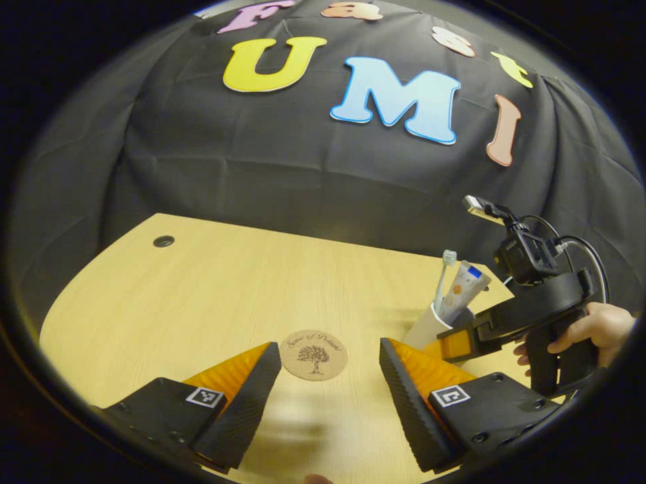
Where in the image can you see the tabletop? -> (204, 289)
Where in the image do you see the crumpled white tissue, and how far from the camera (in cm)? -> I can't tell, because I don't see any crumpled white tissue.
